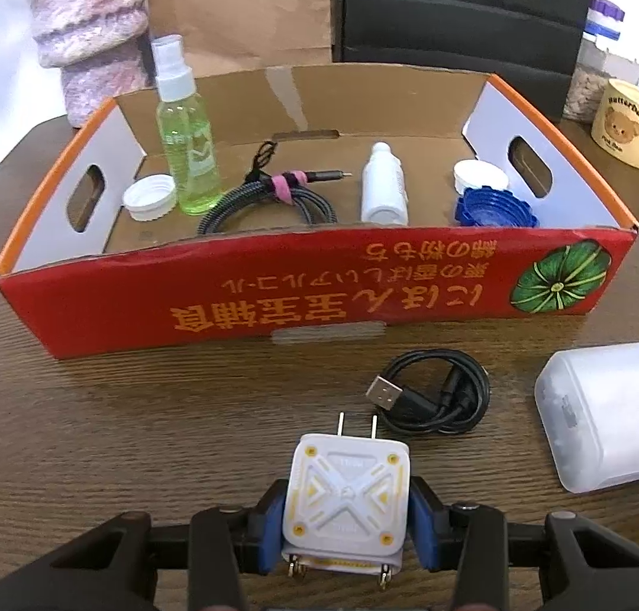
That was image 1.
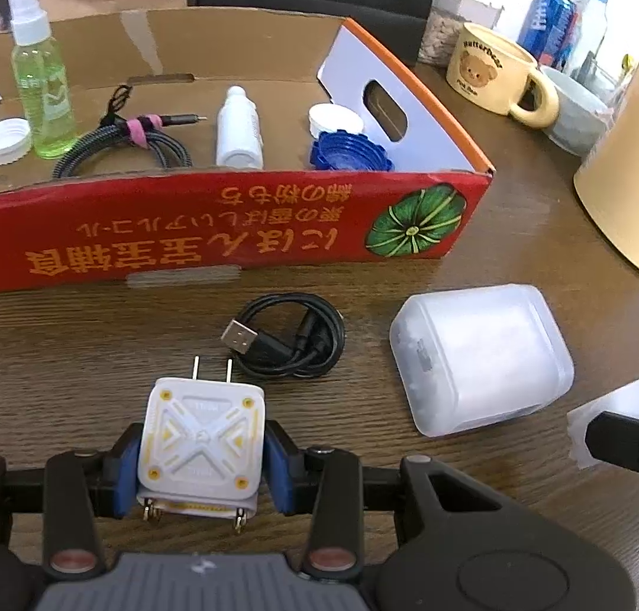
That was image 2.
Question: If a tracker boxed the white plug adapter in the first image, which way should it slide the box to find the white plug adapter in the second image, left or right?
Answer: Left.

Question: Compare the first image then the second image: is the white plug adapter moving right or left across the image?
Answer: Left.

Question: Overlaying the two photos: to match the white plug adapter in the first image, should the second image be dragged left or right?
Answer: Right.

